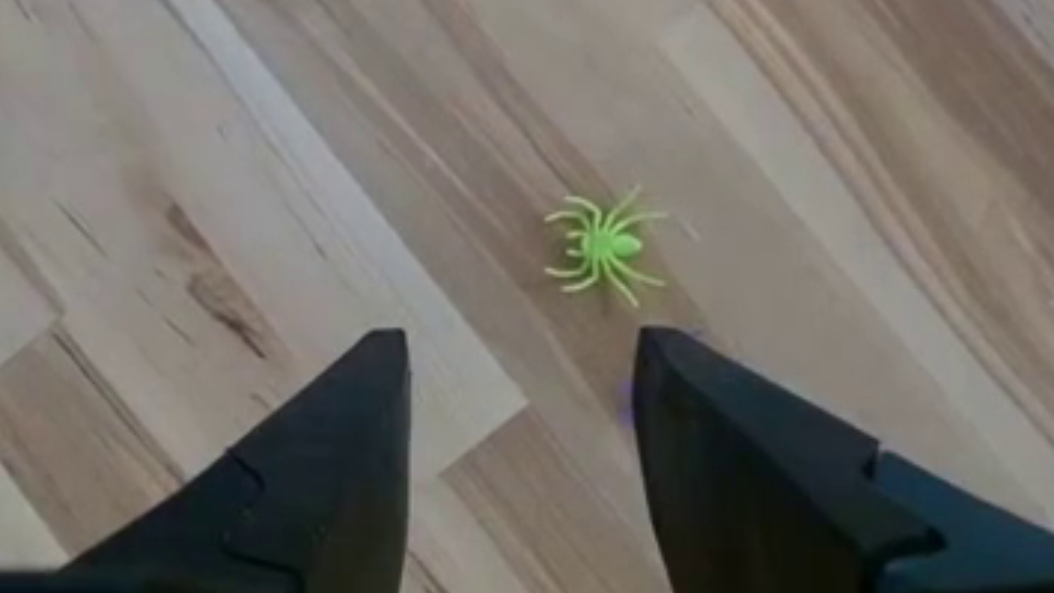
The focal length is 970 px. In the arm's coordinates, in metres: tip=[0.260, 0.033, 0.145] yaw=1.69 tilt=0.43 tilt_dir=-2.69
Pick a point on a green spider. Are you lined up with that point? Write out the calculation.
Green spider: at (599, 233)
Going straight down, the gripper lands at: (564, 299)
Error right in the picture ≈ 0.010 m
Error up in the picture ≈ 0.018 m
Picture right, in the arm's axes = (cos(yaw), sin(yaw)) = (cos(1.69), sin(1.69)) = (-0.119, 0.993)
Picture up, in the arm's axes = (-sin(yaw), cos(yaw)) = (-0.993, -0.119)
Move = error right × picture right + error up × picture up = 0.010 × (-0.119, 0.993) + 0.018 × (-0.993, -0.119) = (-0.019, 0.008) m
Goal = tip + move = (0.260, 0.033) + (-0.019, 0.008) = (0.241, 0.041) m
Distance to move = √((-0.019)² + 0.008²) = 0.021 m
Lined up (within 0.02 m)? 0.021 ≥ 0.02, so no
